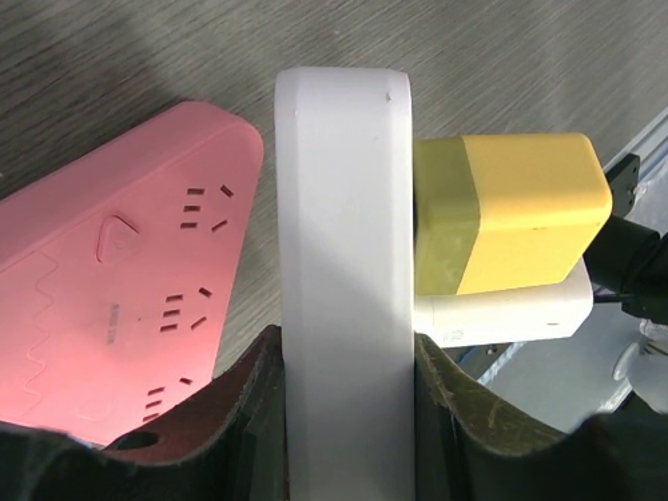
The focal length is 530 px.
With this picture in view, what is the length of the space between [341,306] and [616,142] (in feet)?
1.462

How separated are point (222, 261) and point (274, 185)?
0.182ft

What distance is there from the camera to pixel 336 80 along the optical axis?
114mm

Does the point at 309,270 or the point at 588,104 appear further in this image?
the point at 588,104

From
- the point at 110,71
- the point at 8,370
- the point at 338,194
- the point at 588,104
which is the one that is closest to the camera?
the point at 338,194

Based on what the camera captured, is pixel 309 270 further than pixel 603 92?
No

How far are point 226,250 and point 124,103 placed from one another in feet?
0.212

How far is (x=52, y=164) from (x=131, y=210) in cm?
4.0

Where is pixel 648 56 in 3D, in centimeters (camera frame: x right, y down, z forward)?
(26.8, -16.5, 43.6)

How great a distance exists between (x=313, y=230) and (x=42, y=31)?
124mm

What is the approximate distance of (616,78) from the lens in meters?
0.416

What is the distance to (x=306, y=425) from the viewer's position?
116 mm

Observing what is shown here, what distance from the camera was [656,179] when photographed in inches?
21.75

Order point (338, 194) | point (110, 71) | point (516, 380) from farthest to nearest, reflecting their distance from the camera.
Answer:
point (516, 380) > point (110, 71) > point (338, 194)

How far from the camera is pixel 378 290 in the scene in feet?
0.375

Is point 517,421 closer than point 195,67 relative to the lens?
Yes

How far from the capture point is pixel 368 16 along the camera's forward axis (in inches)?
9.65

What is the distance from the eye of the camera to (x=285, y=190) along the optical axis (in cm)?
11.4

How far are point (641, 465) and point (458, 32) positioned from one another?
29.0cm

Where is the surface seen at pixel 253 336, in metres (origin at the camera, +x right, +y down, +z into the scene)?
(-0.043, 0.045, 0.280)

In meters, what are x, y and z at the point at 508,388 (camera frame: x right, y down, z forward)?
(0.182, 0.143, 0.533)

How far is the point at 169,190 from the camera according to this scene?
180 mm

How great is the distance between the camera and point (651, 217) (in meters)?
0.593
